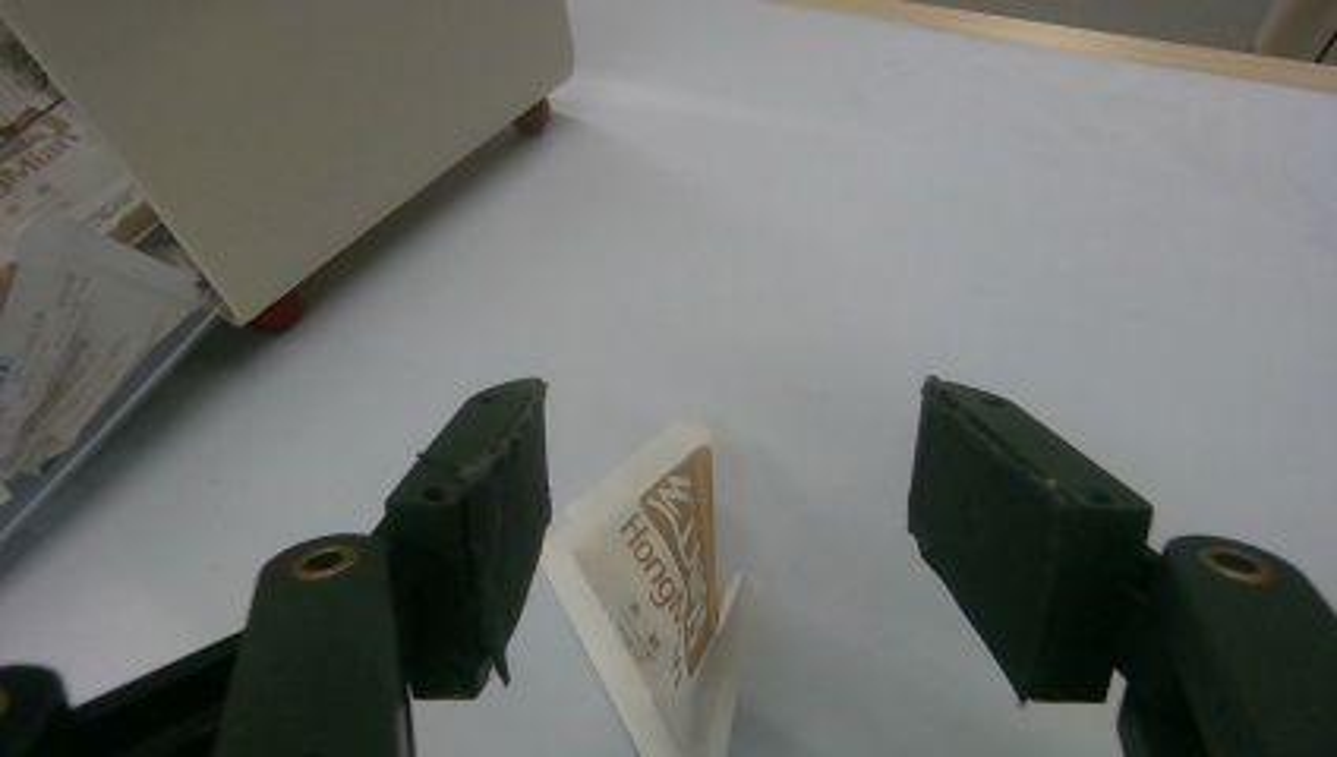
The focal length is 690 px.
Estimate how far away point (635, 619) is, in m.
0.139
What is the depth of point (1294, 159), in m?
0.235
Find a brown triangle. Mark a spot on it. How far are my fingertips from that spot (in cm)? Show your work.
Where the fingertips would meet: pixel (721, 418), depth ~ 11.2 cm
Brown triangle: pixel (663, 581), depth ~ 13.5 cm
Ahead = object depth - fingertip depth = 13.5 - 11.2 = 2.3 cm
Right of the fingertips ~ -1.0 cm
Down from the fingertips ~ 3.4 cm
Straight-line distance = sqrt(ahead**2 + right**2 + down**2) = sqrt(2.3**2 + (-1.0)**2 + 3.4**2) = 4.2 cm
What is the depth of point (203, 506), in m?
0.170
